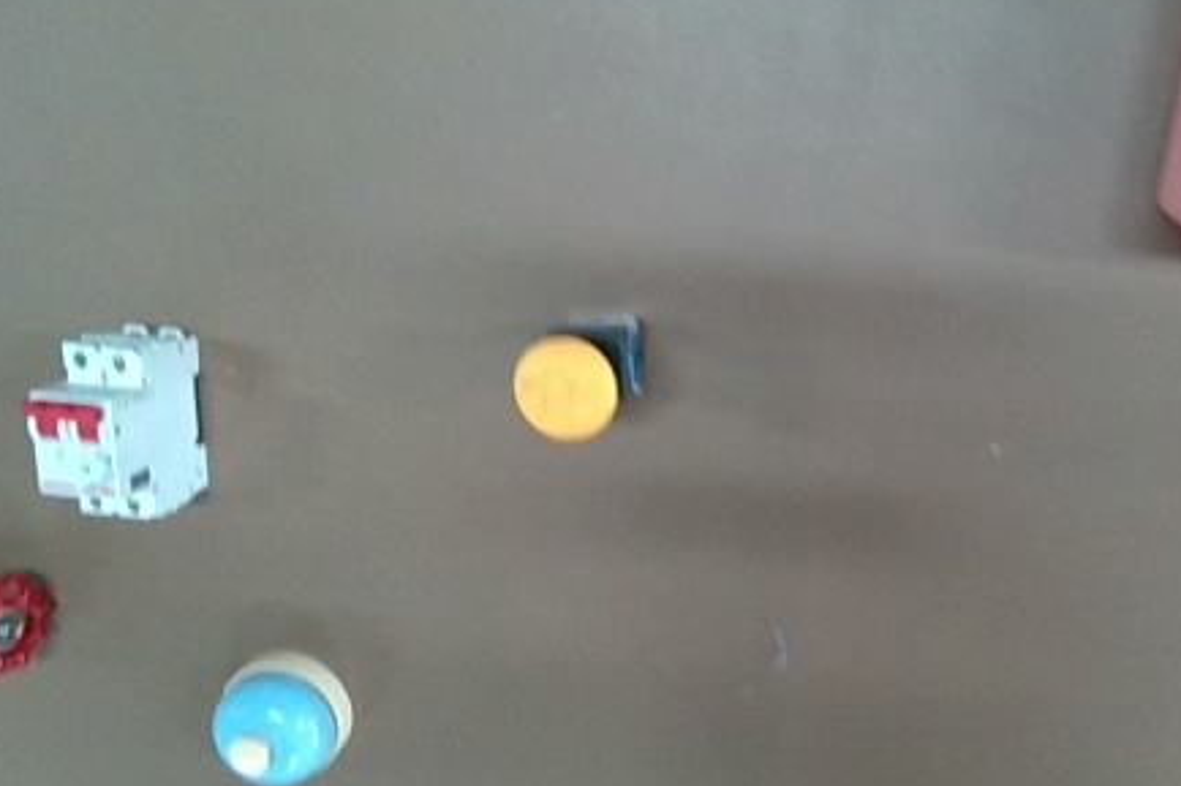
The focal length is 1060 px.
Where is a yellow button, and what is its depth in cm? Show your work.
Position in the image: (567, 387)
Opposite edges: (567, 335), (567, 441)
Size in the image = 441 - 335 = 106 px
True size ≈ 4.0 cm
Depth = focal length · true size / size in the image = 1060 · 4.0 / 106 = 40.0 cm
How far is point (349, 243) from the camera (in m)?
0.465
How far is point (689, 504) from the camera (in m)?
0.489
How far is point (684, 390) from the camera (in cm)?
47.4
